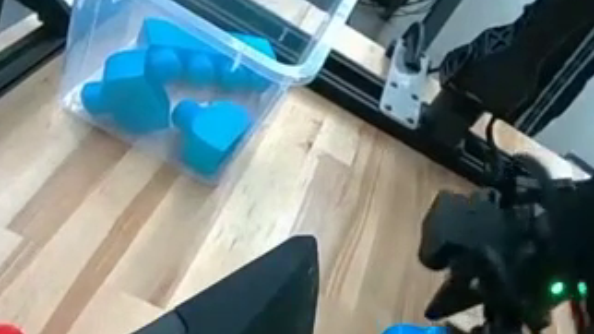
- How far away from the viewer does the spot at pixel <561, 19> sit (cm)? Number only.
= 53.5
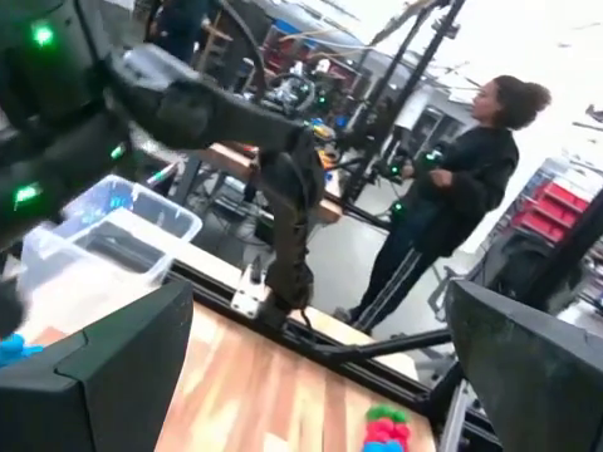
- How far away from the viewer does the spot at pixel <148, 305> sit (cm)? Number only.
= 8.4
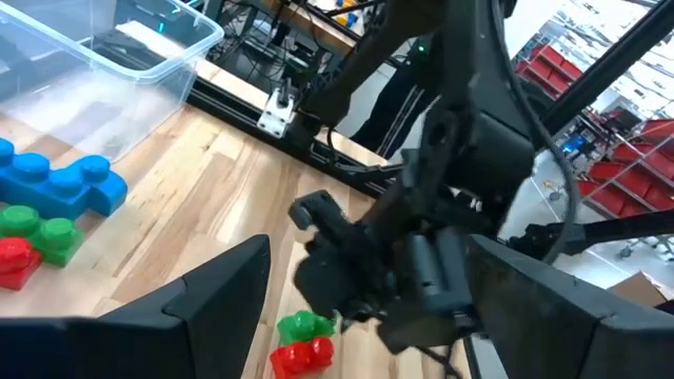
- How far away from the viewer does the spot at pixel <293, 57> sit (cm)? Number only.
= 270.5
